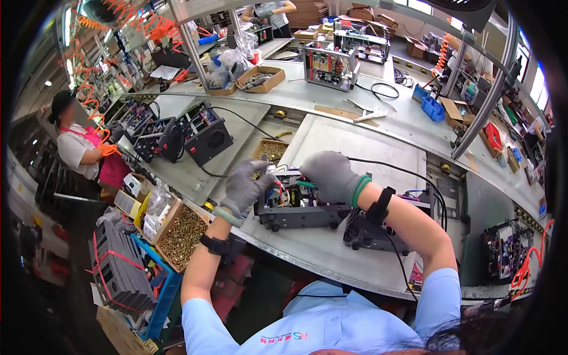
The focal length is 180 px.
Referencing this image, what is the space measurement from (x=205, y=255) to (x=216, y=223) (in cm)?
7.5

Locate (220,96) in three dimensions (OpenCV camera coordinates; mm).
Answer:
(-383, -483, 1026)

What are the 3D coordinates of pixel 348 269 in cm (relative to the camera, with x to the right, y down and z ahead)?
(19.7, 28.3, 45.4)

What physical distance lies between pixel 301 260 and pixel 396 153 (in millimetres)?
567

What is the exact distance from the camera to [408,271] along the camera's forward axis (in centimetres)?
41.3

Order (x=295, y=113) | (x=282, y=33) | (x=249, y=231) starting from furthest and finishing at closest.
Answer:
1. (x=282, y=33)
2. (x=295, y=113)
3. (x=249, y=231)

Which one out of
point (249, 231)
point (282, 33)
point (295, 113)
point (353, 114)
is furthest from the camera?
point (282, 33)

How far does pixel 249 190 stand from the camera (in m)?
0.387

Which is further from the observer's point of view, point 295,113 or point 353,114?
point 295,113

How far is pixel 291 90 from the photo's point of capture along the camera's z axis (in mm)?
957

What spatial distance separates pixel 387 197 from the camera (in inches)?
11.27

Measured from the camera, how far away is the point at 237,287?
2.603 ft

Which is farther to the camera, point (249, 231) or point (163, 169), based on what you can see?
point (163, 169)

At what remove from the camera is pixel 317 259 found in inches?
19.50

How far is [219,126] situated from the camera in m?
0.682

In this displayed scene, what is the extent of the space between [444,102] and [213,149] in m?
1.250

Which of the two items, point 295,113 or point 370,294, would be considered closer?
point 370,294

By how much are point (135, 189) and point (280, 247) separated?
2.507 ft

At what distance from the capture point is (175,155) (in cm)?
80.1

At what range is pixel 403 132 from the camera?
0.689 m

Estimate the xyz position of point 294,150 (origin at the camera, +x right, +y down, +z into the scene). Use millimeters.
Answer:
(52, -89, 720)

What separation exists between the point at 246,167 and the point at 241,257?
65.7 centimetres

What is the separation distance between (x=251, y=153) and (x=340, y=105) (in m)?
0.501
